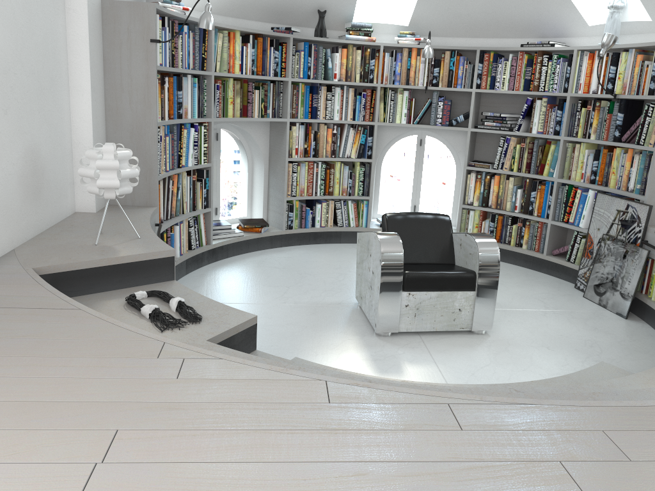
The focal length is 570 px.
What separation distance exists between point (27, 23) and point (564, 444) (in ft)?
10.0

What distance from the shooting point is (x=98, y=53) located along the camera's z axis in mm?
3669

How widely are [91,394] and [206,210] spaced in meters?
3.40

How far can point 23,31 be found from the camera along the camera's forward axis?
288 centimetres

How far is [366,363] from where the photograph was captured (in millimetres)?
3359

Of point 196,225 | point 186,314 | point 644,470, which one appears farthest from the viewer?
point 196,225

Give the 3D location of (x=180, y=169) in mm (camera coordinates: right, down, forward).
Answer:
(-1153, -465, 4434)

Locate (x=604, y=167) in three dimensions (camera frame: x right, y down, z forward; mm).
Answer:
(2353, -522, 4822)

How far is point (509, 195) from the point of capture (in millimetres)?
5537

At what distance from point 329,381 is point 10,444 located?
0.85 m

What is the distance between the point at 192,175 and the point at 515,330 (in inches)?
110

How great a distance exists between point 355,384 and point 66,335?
39.4 inches

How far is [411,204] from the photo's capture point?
21.0 ft

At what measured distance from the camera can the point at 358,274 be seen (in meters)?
4.23

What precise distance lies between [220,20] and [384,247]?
2829 millimetres

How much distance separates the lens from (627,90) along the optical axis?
4.55 m

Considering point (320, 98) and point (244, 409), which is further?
point (320, 98)

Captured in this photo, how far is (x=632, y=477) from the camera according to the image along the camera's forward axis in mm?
1355

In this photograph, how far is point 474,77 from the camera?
5.50 m

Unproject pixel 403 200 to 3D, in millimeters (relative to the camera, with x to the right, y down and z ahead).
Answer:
(4214, -1548, 31257)

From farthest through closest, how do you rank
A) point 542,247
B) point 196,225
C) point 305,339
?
point 542,247, point 196,225, point 305,339

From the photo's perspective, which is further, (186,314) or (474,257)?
(474,257)

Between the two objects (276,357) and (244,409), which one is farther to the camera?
(276,357)
